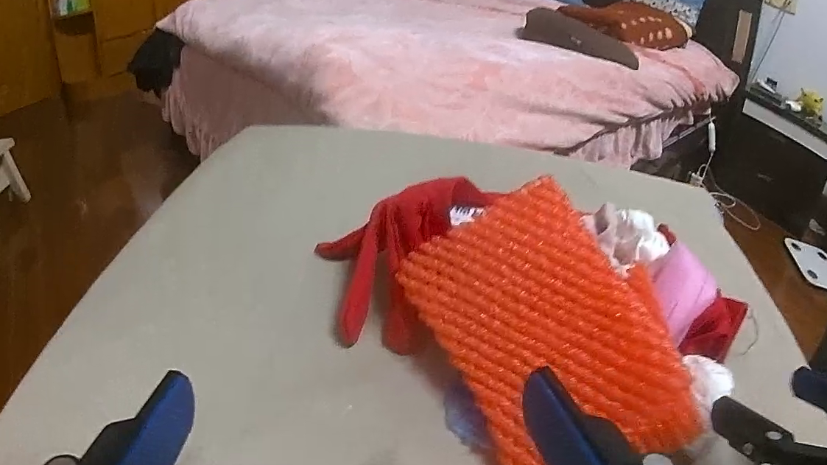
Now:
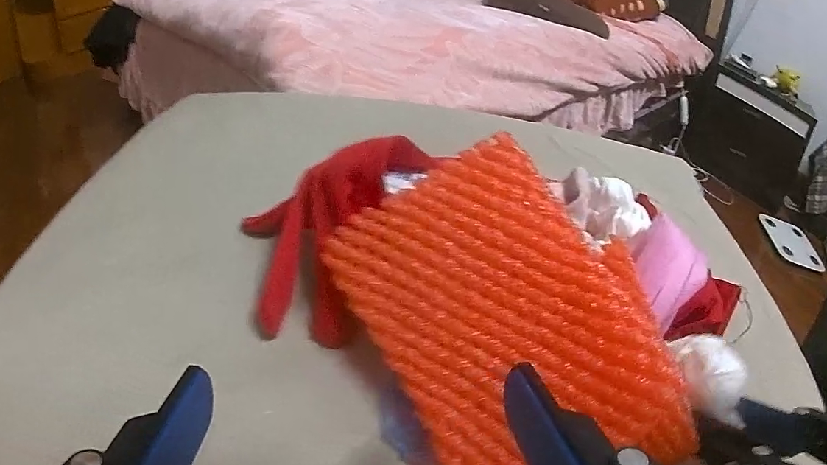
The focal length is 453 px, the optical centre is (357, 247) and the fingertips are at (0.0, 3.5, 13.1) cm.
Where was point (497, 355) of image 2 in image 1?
[541, 356]
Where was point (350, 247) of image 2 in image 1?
[421, 269]
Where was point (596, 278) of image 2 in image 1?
[620, 293]
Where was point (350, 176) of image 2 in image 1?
[419, 210]
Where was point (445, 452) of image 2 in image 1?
[500, 433]
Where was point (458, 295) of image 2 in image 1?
[510, 308]
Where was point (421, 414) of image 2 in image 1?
[481, 404]
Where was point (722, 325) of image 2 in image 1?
[729, 337]
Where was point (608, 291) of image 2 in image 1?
[630, 304]
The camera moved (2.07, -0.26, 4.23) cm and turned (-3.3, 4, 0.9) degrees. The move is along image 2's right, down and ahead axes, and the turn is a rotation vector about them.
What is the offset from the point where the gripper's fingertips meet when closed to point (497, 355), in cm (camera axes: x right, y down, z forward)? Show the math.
Same point in image 1: (541, 356)
Lens distortion: too large to triangulate
Estimated depth ≈ 16.1 cm
Right of the camera ≈ 5.2 cm
Down from the camera ≈ 4.0 cm
Offset = (right, down, depth) - fingertips = (5.2, 4.0, 16.1) - (0.0, 3.5, 13.1) = (5.2, 0.5, 3.0) cm
Between the fingers? no
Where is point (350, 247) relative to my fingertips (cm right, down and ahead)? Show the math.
Same point in image 1: (421, 269)
Lens distortion: small
Corrected for the turn = (421, 269) rotated by (3.3, -4, -0.9) degrees = (389, 242)
Disparity in x = 389 - 350 = 39 px
Pixels from centre = 389 - 357 = 32 px
Depth = (focal length · move right - pixels from centre · move ahead) / disparity = (453 · 2.07 - 32 · 4.23) / 39 = (937.71 - 135.36) / 39 = 802.35 / 39 = 20.6 cm
Right of the camera = (x - centre x) · depth / focal length = (350 - 357) · 20.6 / 453 = -0.3 cm
Down from the camera = (y - centre y) · depth / focal length = (247 - 247) · 20.6 / 453 = 0.0 cm
Offset = (right, down, depth) - fingertips = (-0.3, 0.0, 20.6) - (0.0, 3.5, 13.1) = (-0.3, -3.5, 7.5) cm
Between the fingers? no
